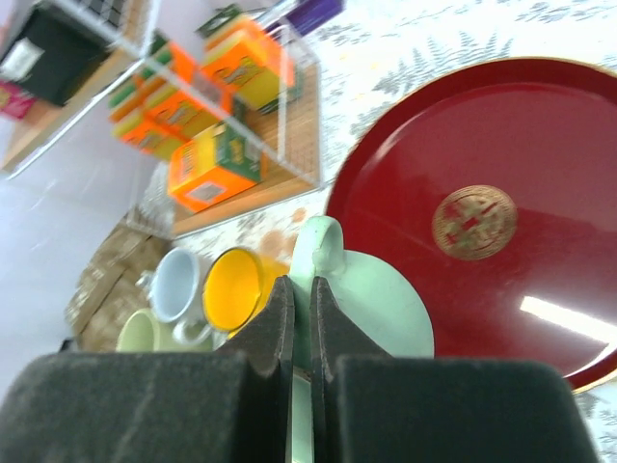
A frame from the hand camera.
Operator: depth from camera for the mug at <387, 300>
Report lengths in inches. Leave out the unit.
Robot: 6.5
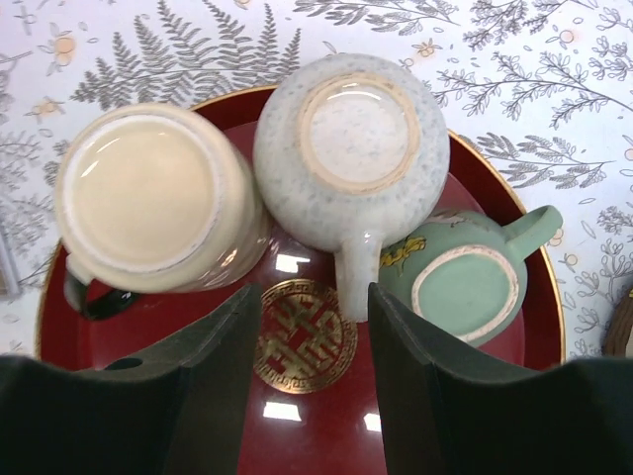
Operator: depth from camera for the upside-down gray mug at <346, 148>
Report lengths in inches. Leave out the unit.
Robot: 6.3
